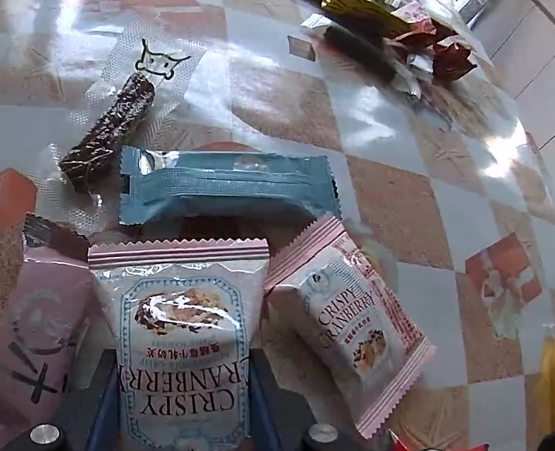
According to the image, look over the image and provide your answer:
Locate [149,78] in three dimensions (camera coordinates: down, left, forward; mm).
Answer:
(-74, 59, 173)

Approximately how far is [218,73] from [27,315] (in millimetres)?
163

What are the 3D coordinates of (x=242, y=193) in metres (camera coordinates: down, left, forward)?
(-0.013, 0.014, 0.152)

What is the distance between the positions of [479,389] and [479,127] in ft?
0.768

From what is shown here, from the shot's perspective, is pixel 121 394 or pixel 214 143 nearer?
pixel 121 394

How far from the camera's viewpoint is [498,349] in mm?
197

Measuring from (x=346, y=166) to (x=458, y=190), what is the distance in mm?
96

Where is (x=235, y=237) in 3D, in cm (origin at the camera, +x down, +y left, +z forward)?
(0.5, 1.7, 15.8)

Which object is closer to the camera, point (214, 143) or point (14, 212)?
point (14, 212)

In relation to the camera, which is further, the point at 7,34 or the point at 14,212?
the point at 7,34

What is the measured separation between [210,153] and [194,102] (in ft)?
0.160

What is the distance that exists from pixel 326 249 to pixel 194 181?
0.193 feet

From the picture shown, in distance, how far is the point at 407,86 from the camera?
269 millimetres

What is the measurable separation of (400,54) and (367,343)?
0.893 feet

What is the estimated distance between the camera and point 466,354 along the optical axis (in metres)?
0.184

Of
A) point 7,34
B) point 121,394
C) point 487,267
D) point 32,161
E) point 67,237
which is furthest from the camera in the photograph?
point 487,267

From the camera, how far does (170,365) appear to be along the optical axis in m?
0.099

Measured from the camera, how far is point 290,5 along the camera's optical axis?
28.7 centimetres

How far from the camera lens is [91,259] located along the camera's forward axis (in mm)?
112

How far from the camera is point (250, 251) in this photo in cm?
12.6

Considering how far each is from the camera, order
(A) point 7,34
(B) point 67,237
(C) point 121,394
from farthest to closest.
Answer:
(A) point 7,34
(B) point 67,237
(C) point 121,394

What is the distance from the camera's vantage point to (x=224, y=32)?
230 mm

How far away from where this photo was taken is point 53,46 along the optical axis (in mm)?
175
